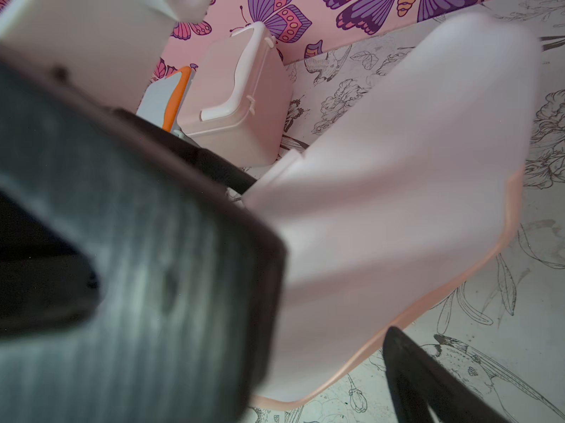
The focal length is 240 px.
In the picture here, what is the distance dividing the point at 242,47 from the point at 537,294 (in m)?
0.517

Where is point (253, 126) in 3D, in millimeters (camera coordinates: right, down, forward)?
(-53, -138, 411)

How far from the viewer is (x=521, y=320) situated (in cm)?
26.9

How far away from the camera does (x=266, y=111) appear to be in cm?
44.2

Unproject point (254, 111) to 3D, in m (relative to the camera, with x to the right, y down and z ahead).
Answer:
(-0.049, -0.157, 0.397)

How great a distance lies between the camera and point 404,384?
0.087 m

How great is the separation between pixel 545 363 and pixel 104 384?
1.213ft

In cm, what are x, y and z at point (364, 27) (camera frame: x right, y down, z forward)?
(17.6, -37.8, 53.3)

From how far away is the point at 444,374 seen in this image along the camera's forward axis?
75 millimetres

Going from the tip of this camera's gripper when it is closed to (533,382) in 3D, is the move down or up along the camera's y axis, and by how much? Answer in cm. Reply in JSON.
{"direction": "down", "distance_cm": 10.2}

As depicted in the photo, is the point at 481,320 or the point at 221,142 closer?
the point at 481,320

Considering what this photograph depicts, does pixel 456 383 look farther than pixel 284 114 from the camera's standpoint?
No

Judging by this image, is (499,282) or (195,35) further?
(195,35)

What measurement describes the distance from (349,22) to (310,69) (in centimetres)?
11.5

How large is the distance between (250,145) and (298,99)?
18.1 cm

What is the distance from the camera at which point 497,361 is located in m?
0.265

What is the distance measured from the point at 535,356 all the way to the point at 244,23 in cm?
73.3

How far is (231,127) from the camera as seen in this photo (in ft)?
1.302

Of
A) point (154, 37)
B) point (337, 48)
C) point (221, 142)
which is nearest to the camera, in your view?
point (154, 37)

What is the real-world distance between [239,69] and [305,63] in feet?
0.804

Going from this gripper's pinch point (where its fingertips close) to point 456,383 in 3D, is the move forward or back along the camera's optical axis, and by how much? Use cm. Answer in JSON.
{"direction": "back", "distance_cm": 2.4}

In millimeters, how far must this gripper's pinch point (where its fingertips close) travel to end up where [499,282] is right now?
313

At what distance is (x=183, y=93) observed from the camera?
472 mm

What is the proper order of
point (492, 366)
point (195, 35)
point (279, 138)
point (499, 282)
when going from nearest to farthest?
point (492, 366)
point (499, 282)
point (279, 138)
point (195, 35)

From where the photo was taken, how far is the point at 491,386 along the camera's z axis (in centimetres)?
26.0

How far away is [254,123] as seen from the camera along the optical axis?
409 mm

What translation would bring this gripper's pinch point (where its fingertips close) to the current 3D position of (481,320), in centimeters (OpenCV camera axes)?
(22.3, 6.2, 18.6)
